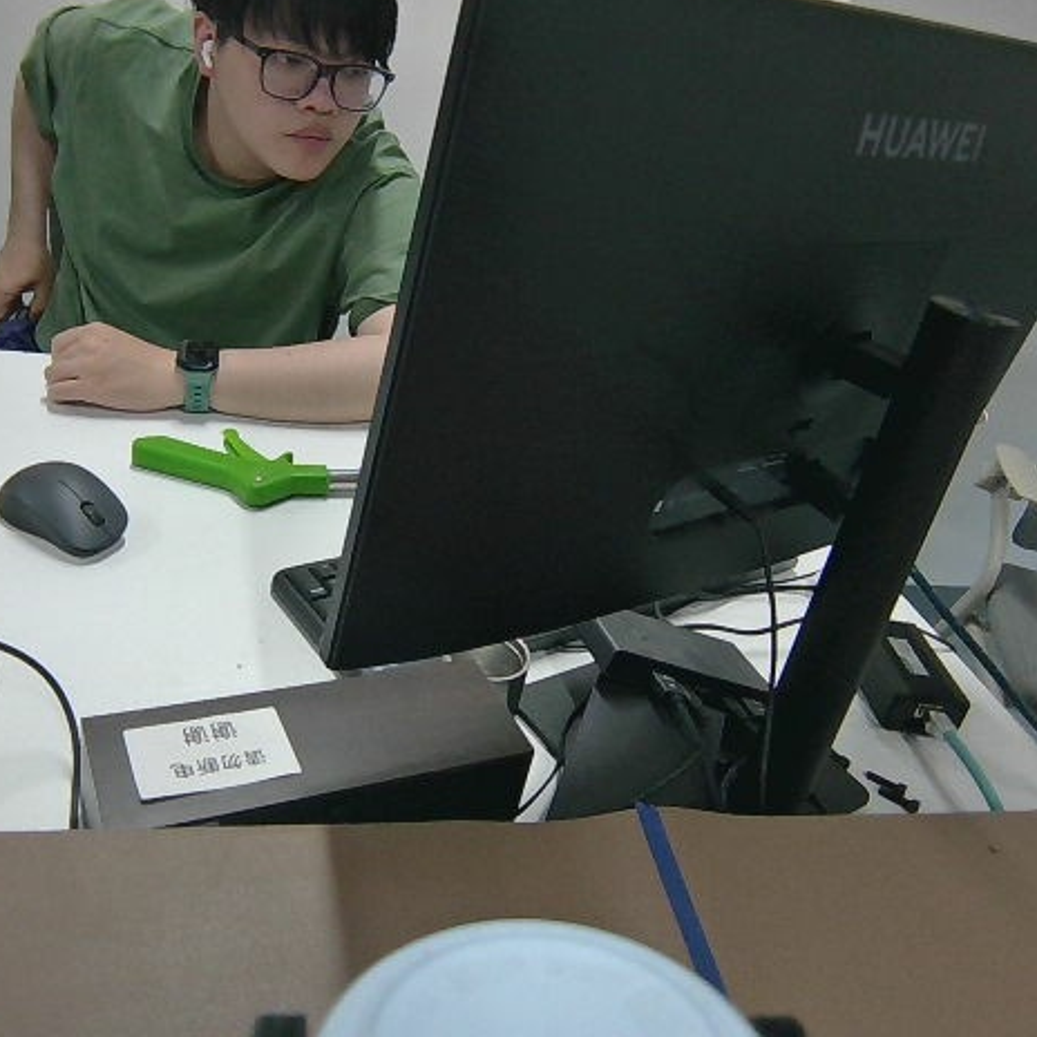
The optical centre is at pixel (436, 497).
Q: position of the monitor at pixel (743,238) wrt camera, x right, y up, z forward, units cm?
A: (13.5, 11.4, 45.5)
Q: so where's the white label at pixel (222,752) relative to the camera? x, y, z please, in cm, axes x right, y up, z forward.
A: (-10.8, -12.9, 52.3)
